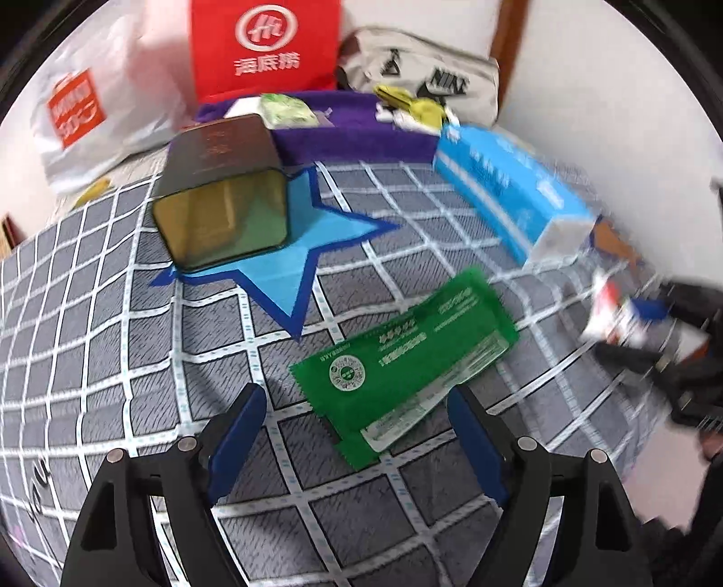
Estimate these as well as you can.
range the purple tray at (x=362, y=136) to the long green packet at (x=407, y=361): 0.218 metres
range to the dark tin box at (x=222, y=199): 0.129 metres
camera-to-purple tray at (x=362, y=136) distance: 0.228 metres
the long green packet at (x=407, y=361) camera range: 0.134 metres
